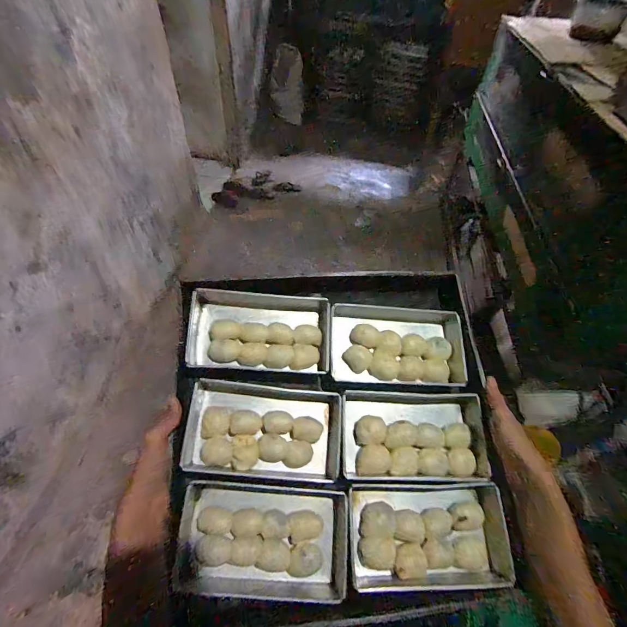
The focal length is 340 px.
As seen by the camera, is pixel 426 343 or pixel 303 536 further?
pixel 426 343

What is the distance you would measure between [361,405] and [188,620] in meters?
0.340

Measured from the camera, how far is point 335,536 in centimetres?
46.9

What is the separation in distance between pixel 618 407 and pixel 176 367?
1.720 feet

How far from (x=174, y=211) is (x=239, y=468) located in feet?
1.189

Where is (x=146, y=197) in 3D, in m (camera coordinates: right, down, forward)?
(-0.210, -0.146, 0.429)

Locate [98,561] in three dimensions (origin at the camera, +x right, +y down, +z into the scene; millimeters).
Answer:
(-213, 245, 337)

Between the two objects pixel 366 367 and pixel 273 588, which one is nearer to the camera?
pixel 273 588

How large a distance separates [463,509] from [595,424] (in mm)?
207

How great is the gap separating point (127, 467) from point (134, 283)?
21.4 centimetres

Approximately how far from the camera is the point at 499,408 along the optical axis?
481mm

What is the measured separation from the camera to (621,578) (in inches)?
14.19

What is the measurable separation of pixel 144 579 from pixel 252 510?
0.461ft

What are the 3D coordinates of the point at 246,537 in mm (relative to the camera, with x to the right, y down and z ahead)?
(-90, 298, 453)

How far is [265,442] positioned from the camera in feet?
1.587

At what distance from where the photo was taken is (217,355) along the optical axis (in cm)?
52.2

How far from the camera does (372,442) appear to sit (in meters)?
0.504

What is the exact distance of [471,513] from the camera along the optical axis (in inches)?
18.78

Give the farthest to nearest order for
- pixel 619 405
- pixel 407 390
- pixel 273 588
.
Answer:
pixel 407 390, pixel 273 588, pixel 619 405

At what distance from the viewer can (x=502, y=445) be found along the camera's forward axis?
0.468 metres

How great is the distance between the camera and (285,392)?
50.4 centimetres

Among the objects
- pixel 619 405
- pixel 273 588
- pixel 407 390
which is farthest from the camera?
pixel 407 390

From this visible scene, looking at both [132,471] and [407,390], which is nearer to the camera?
[132,471]
